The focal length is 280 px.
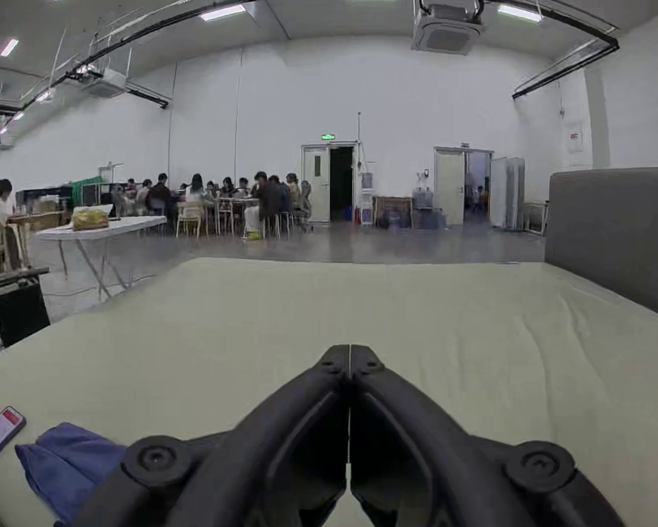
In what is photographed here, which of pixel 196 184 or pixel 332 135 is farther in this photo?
pixel 332 135

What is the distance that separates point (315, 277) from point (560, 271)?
1187 mm

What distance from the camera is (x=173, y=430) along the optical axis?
14.24 inches

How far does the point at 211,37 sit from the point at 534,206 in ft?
32.322

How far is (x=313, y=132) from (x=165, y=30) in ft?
16.711

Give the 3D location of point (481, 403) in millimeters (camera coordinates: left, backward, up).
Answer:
(-260, -408, -257)

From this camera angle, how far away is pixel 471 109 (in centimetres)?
606.0

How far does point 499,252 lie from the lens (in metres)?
3.950

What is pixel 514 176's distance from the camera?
5.441 meters

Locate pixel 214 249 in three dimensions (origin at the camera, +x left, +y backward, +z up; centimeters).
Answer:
(178.5, -410.7, 17.9)

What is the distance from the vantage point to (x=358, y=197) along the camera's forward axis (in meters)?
6.966

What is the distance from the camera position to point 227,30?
529.5cm

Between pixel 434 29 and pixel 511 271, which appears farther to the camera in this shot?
pixel 434 29

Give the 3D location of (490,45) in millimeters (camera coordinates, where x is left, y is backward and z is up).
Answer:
(-4613, -5384, 6203)

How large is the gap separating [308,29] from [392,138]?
3.875 meters

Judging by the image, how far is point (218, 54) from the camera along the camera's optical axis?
250.74 inches

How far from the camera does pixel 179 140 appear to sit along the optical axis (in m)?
7.153

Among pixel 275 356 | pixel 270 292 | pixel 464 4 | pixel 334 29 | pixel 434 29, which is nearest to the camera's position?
pixel 275 356

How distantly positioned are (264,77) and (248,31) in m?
1.438

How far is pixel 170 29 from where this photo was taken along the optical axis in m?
4.665

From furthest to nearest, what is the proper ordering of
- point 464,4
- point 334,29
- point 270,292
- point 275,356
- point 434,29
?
point 334,29, point 464,4, point 434,29, point 270,292, point 275,356

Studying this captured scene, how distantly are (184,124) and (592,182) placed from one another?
916.4 cm

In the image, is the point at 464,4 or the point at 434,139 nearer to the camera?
the point at 464,4
